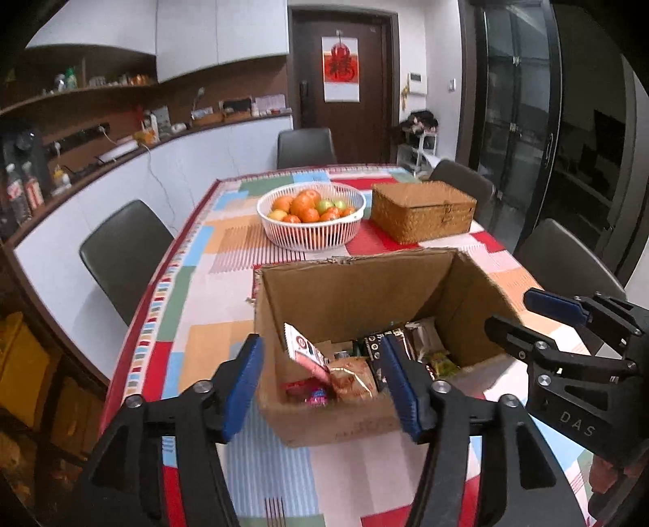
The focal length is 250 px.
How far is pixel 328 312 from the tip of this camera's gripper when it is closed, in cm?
16.0

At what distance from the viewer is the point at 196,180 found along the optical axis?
5.535ft

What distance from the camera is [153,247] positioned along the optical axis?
0.715 m

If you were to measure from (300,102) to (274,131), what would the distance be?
0.542m

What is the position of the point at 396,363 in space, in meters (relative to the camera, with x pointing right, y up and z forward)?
(0.030, -0.036, 0.094)

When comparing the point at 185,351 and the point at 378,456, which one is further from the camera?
the point at 185,351

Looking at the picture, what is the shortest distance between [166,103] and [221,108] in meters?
0.536

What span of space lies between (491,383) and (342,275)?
0.640 ft

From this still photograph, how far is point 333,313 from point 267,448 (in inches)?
7.14

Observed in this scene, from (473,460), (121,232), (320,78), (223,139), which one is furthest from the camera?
(320,78)

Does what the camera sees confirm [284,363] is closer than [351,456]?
No

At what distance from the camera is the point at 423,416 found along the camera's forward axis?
66 millimetres

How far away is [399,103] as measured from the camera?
176.7cm

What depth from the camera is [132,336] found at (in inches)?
13.51

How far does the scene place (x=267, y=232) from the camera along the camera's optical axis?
0.543 metres

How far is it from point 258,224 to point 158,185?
3.554ft

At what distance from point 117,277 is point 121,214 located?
0.225m

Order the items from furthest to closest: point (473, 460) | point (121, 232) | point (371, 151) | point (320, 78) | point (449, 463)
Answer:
point (371, 151) → point (320, 78) → point (121, 232) → point (473, 460) → point (449, 463)

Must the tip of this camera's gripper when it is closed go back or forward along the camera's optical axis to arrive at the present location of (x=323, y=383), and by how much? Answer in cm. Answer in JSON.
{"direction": "forward", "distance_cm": 11.4}

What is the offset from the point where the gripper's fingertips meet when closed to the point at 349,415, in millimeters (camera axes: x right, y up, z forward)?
(20, -64, 25)

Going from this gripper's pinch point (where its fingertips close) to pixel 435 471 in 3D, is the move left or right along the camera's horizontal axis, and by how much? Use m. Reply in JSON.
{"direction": "right", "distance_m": 0.029}

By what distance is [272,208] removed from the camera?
0.608 meters

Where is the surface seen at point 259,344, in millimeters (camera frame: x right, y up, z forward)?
(-30, -33, 114)

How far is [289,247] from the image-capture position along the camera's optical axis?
0.525 metres

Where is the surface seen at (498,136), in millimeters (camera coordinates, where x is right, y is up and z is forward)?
(1198, 941, 1175)

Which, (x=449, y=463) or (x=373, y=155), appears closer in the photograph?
(x=449, y=463)

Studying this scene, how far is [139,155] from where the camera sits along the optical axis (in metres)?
0.975
